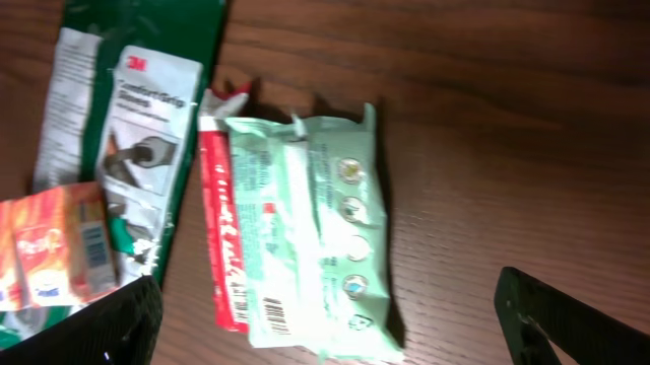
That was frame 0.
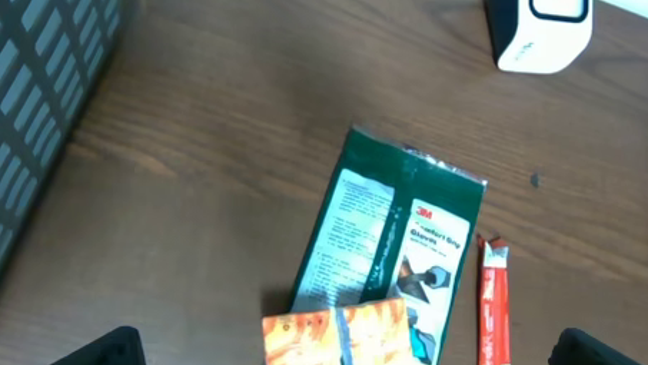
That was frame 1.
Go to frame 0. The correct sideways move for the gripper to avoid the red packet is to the right.
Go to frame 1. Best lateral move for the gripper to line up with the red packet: right.
